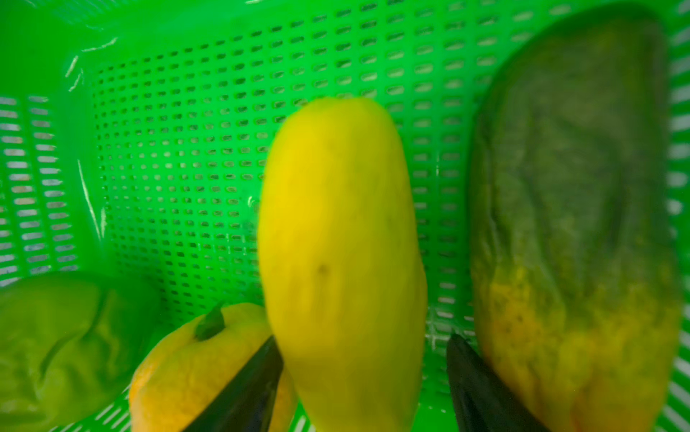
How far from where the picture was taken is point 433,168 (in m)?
0.105

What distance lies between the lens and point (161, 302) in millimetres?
171

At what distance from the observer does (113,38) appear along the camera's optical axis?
146mm

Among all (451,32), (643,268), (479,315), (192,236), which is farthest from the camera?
(192,236)

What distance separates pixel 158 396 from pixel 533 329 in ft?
0.413

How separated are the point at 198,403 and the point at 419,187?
0.115m

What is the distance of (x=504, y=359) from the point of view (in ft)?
0.217

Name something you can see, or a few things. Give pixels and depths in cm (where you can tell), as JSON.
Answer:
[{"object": "long yellow fruit", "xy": [340, 243]}, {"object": "green-orange fruit", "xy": [572, 224], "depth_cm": 5.5}]

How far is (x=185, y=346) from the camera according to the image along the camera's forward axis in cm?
10.3

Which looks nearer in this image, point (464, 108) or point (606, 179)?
point (606, 179)

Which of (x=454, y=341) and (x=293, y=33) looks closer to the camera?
(x=454, y=341)

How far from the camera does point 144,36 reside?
0.459ft

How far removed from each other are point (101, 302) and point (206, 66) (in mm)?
130

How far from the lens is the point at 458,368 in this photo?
0.088 metres

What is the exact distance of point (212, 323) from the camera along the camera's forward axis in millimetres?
112

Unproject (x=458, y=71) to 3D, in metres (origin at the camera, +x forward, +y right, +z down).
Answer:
(0.096, 0.037, -0.052)

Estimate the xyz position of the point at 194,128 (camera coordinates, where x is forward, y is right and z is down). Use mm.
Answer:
(140, -100, -45)

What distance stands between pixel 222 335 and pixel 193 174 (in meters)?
0.092
